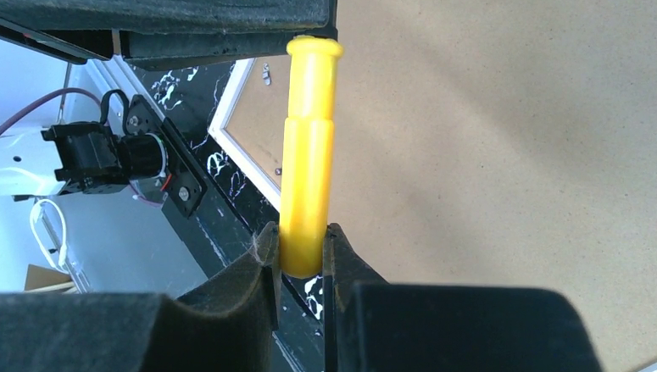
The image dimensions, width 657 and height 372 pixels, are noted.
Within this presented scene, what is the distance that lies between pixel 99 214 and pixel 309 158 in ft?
2.39

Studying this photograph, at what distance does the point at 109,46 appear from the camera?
0.13 m

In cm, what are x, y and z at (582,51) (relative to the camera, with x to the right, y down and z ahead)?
(16.0, -8.5, 23.1)

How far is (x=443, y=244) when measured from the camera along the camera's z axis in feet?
1.00

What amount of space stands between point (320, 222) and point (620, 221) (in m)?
0.22

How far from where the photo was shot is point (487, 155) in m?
0.27

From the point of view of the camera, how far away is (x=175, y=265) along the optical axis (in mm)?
571

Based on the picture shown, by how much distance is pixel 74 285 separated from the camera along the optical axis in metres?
0.83

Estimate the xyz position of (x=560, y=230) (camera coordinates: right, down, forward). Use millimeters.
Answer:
(161, 31, 255)

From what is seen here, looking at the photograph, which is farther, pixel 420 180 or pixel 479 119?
pixel 420 180

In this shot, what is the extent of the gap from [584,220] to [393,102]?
16.2 cm

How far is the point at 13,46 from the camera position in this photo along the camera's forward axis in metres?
0.59

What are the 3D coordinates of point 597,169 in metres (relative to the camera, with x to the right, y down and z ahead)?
(0.173, -0.010, 0.237)

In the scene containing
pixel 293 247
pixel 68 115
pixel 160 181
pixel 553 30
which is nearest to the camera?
pixel 293 247

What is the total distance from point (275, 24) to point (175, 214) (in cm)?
50.1

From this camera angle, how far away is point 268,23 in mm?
100

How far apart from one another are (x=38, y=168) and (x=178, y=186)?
169mm

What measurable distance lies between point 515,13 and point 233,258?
1.350 ft

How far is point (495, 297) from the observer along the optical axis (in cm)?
3.3

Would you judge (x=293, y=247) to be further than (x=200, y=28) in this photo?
Yes

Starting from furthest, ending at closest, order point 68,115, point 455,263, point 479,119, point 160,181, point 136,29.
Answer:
point 68,115, point 160,181, point 455,263, point 479,119, point 136,29

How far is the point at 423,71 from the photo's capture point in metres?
0.29

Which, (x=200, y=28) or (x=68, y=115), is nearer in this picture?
(x=200, y=28)
